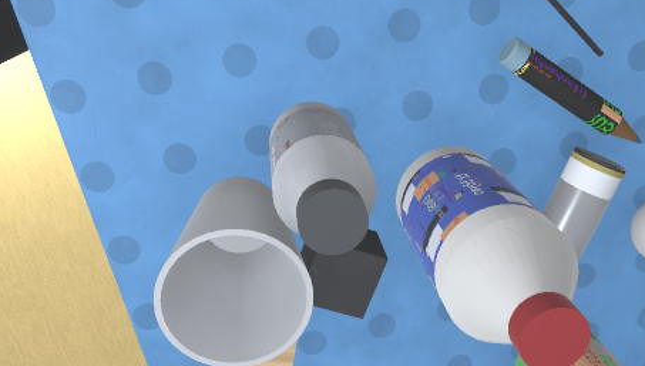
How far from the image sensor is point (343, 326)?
0.442 m

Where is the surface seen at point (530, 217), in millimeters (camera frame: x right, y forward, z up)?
(94, 301, -15)

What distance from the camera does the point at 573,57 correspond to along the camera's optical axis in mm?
397

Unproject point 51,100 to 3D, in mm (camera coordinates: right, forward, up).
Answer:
(-144, 380, 44)

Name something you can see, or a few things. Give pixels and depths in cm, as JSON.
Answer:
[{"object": "bottle", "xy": [321, 178], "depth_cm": 29.6}, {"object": "marker", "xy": [564, 90], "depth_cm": 38.5}, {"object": "cube", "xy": [346, 275], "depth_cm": 38.5}, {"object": "battery", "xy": [583, 195], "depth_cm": 39.3}, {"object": "cup", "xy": [234, 279], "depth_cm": 38.7}]

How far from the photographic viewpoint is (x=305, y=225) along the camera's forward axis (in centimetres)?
28.5

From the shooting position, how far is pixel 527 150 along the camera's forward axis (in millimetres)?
413

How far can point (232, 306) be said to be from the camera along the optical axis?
1.194ft

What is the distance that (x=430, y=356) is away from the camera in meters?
0.456

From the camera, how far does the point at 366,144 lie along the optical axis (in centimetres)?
40.3

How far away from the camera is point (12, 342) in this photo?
1.359 m
